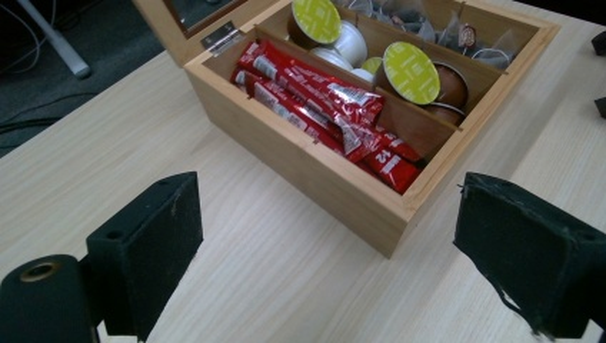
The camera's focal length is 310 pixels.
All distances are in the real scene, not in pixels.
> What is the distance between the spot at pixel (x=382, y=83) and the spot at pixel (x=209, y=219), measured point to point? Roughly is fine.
Around 7in
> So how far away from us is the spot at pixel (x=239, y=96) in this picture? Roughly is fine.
Around 10in
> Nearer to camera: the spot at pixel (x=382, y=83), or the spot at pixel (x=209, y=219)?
The spot at pixel (x=382, y=83)
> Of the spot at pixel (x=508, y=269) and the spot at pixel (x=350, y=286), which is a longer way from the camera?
The spot at pixel (x=350, y=286)
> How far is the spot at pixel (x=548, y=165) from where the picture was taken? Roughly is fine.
Around 11in
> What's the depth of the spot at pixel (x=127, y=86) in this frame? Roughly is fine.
Around 15in
